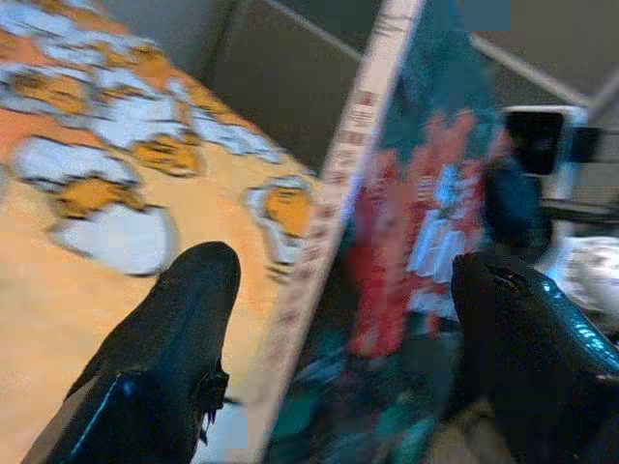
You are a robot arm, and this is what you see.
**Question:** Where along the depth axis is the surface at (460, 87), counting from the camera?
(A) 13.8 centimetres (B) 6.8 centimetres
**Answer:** (A) 13.8 centimetres

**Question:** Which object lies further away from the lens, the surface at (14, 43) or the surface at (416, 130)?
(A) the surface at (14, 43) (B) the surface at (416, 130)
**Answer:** (A) the surface at (14, 43)

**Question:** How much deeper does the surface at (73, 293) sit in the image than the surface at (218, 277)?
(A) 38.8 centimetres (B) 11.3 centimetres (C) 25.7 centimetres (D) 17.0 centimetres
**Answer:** (C) 25.7 centimetres

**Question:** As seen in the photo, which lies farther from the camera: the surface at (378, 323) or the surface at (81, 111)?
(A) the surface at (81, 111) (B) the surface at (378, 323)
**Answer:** (A) the surface at (81, 111)

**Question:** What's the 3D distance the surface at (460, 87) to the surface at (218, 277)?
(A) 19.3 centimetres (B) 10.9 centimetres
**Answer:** (B) 10.9 centimetres

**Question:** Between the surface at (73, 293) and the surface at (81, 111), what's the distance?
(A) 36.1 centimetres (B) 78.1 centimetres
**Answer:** (A) 36.1 centimetres

